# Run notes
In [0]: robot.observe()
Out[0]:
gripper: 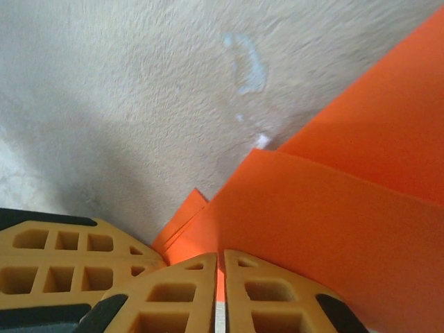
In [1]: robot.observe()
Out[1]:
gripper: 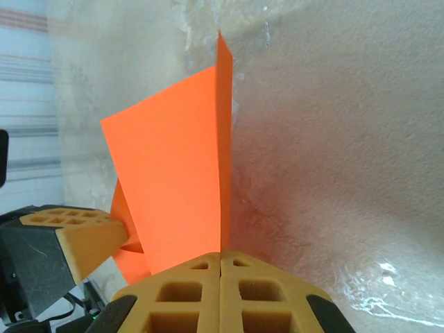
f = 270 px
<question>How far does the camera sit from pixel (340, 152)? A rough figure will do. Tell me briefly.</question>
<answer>Around 11 centimeters.</answer>
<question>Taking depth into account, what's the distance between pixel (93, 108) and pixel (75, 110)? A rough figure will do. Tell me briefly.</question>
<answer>Somewhere around 10 centimeters.</answer>
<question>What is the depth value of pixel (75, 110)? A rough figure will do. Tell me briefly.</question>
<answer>Estimated at 44 centimeters.</answer>
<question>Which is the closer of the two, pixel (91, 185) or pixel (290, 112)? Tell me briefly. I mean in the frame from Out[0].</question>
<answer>Should be pixel (290, 112).</answer>
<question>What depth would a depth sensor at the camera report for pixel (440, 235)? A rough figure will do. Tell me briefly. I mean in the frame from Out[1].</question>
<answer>I'd say 9 centimeters.</answer>
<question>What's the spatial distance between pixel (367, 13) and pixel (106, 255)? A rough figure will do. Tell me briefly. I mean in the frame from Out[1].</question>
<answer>~19 centimeters</answer>
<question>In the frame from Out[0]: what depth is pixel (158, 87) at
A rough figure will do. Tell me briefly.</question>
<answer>It's 8 centimeters away.</answer>
